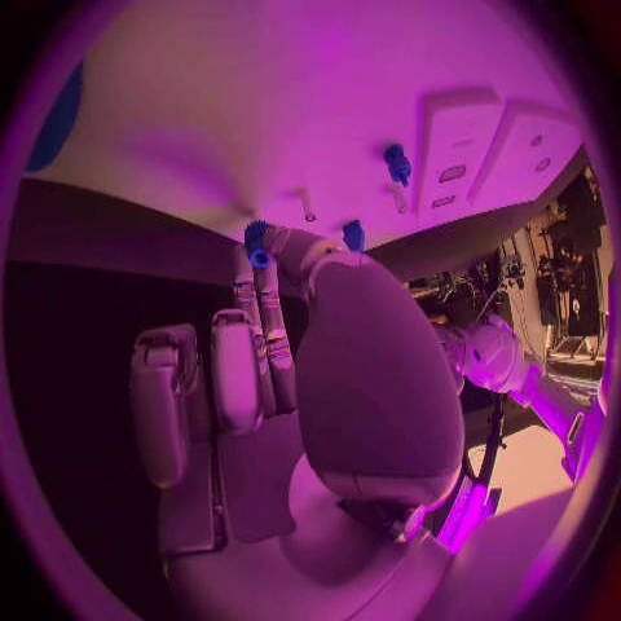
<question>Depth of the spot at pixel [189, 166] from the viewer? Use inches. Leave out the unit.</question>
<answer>2.8</answer>
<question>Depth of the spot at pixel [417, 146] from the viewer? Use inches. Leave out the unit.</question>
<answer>3.1</answer>
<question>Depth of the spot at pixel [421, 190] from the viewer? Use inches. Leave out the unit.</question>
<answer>4.5</answer>
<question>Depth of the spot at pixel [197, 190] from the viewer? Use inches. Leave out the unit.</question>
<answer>3.5</answer>
